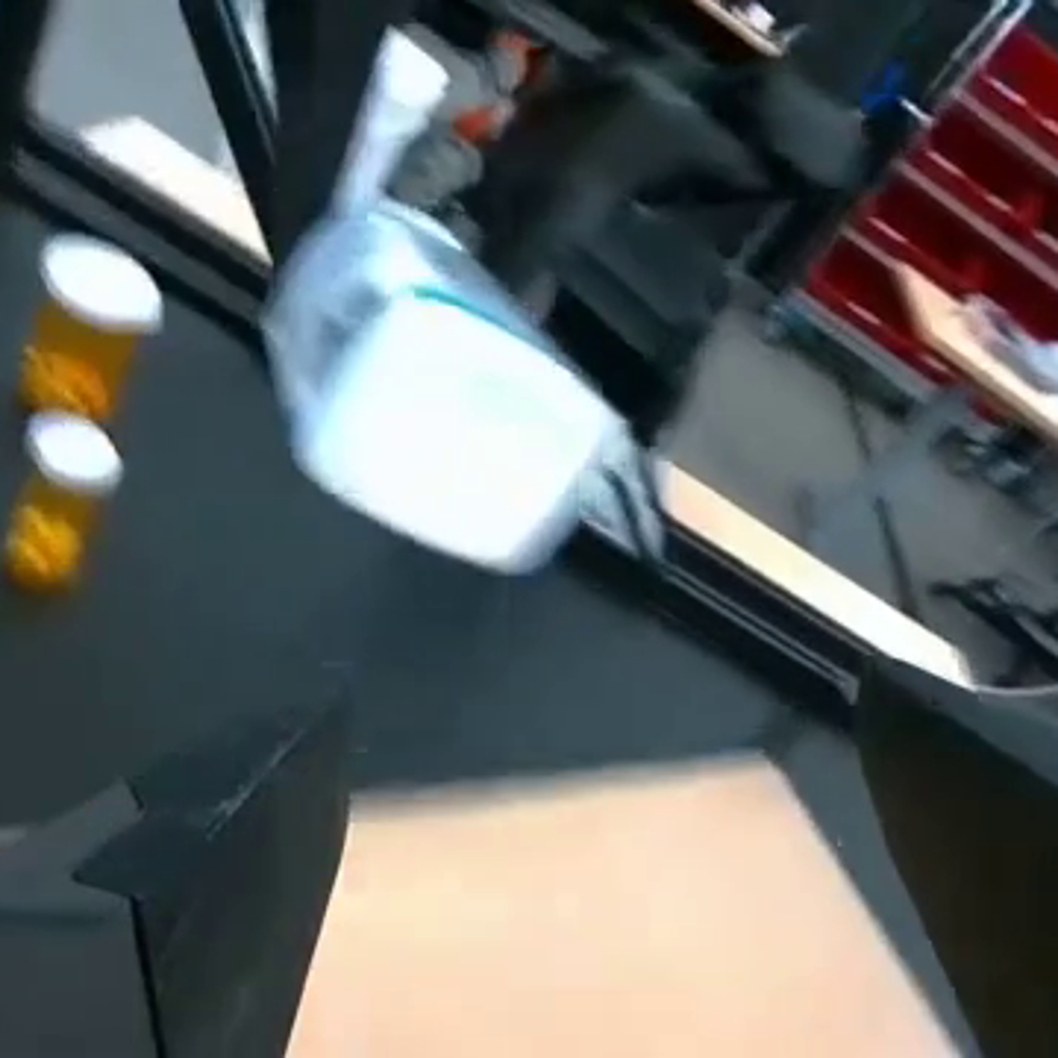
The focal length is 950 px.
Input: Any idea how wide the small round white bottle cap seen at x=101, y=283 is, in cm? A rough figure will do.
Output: 5 centimeters
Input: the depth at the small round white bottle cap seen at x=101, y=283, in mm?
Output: 393 millimeters
